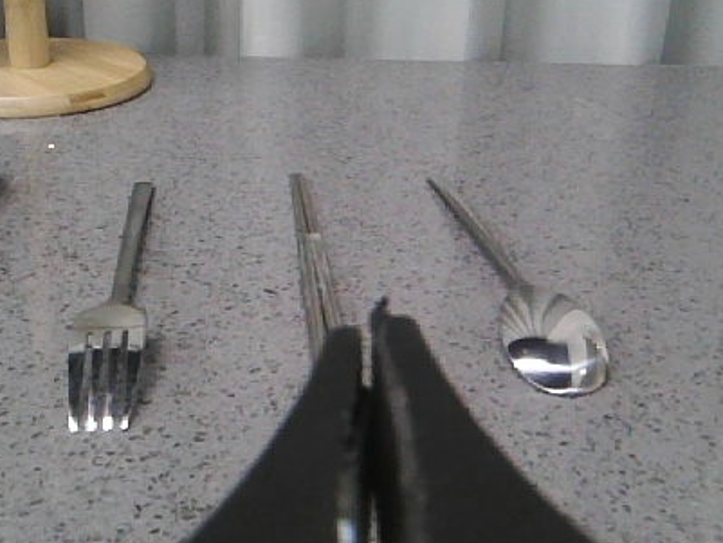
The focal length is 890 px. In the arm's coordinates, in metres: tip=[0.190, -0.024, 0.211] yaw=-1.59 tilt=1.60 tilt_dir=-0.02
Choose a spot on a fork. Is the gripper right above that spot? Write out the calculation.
Fork: pixel (107, 332)
Where the gripper would land: below the picture
Error right in the picture ≈ -0.086 m
Error up in the picture ≈ 0.157 m
Picture right, in the arm's axes = (cos(yaw), sin(yaw)) = (cos(-1.59), sin(-1.59)) = (-0.019, -1.000)
Picture up, in the arm's axes = (-sin(yaw), cos(yaw)) = (1.000, -0.019)
Move = error right × picture right + error up × picture up = -0.086 × (-0.019, -1.000) + 0.157 × (1.000, -0.019) = (0.159, 0.083) m
Target = tip + move = (0.190, -0.024) + (0.159, 0.083) = (0.349, 0.059) m
Length of the move = √(0.159² + 0.083²) = 0.179 m
Lined up (within 0.02 m)? 0.179 ≥ 0.02, so no
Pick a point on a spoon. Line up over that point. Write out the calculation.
Spoon: pixel (552, 341)
Where the gripper would land: below the picture
Error right in the picture ≈ 0.065 m
Error up in the picture ≈ 0.172 m
Picture right, in the arm's axes = (cos(yaw), sin(yaw)) = (cos(-1.59), sin(-1.59)) = (-0.019, -1.000)
Picture up, in the arm's axes = (-sin(yaw), cos(yaw)) = (1.000, -0.019)
Move = error right × picture right + error up × picture up = 0.065 × (-0.019, -1.000) + 0.172 × (1.000, -0.019) = (0.171, -0.068) m
Target = tip + move = (0.190, -0.024) + (0.171, -0.068) = (0.361, -0.092) m
Length of the move = √(0.171² + (-0.068)²) = 0.184 m
Lined up already (within 0.02 m)? 0.184 ≥ 0.02, so no
